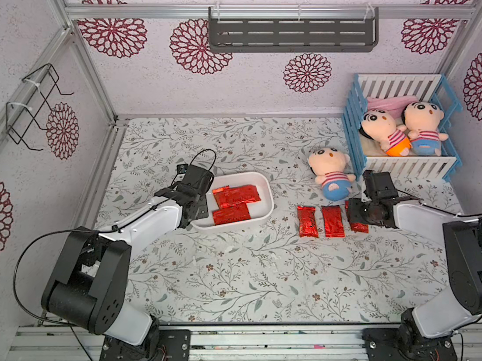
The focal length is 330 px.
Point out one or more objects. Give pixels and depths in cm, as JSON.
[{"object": "aluminium base rail", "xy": [37, 348], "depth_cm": 76.5}, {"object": "plush doll blue shorts crib", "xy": [422, 119], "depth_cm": 102.0}, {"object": "blue white toy crib", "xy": [398, 126], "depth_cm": 105.3}, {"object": "plush doll orange shorts", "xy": [380, 126], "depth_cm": 103.0}, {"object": "pink blanket", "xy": [395, 106], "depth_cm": 111.7}]
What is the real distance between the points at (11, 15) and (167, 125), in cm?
56.8
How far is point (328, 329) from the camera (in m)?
0.791
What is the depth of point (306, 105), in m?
1.270
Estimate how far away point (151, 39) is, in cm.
103.5
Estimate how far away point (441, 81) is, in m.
1.083
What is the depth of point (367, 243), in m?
0.923
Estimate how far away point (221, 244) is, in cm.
92.1
